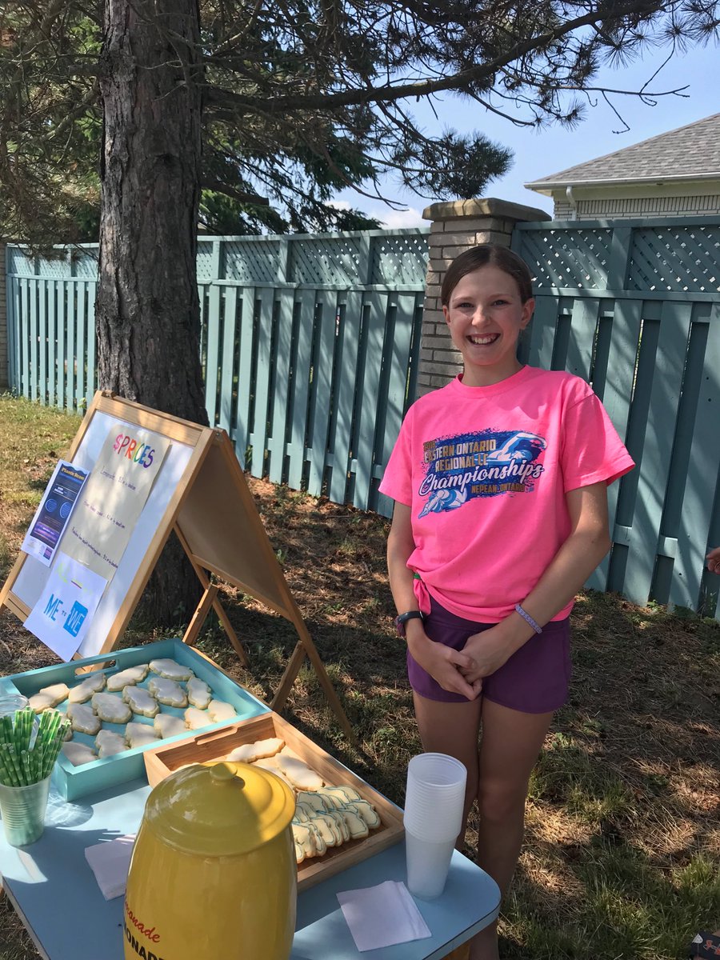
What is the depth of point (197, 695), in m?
2.301
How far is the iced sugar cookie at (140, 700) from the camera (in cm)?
223.8
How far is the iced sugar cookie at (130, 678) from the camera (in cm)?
237.1
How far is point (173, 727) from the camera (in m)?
2.129
